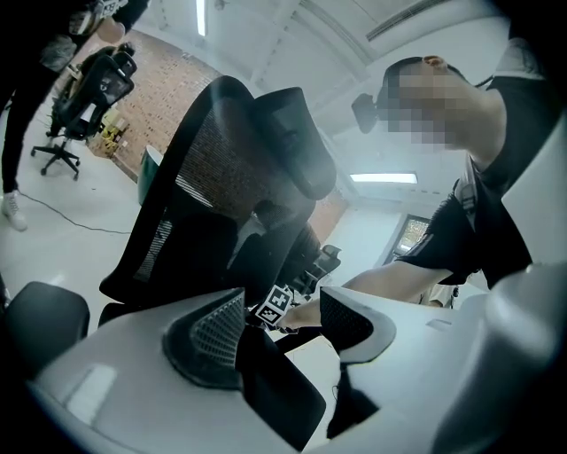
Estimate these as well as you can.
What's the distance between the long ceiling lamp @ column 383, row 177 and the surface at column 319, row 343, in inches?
around 102.0 inches

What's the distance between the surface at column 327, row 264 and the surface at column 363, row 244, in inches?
around 45.3 inches

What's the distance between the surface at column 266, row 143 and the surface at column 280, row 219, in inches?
around 8.6 inches

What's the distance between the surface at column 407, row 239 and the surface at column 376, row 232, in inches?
around 26.1 inches

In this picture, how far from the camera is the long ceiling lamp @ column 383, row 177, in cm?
around 178.6 centimetres

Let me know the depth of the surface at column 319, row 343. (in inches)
around 54.2 inches

